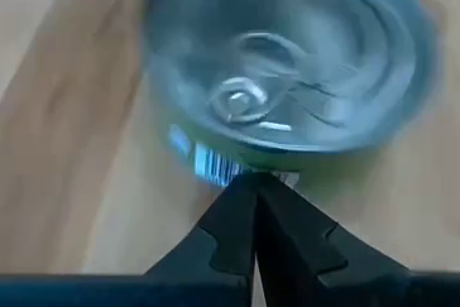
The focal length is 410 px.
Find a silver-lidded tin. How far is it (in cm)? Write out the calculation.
Pixel: (288, 32)
Opposite edges: (145, 51), (434, 51)
Apparent span = 434 − 145 = 289 px
Actual span ≈ 8.2 cm
Depth = focal length × actual span ÷ apparent span = 410 × 8.2 ÷ 289 = 11.6 cm
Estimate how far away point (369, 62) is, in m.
0.12
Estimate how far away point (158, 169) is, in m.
0.13
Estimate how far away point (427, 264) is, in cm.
11.5
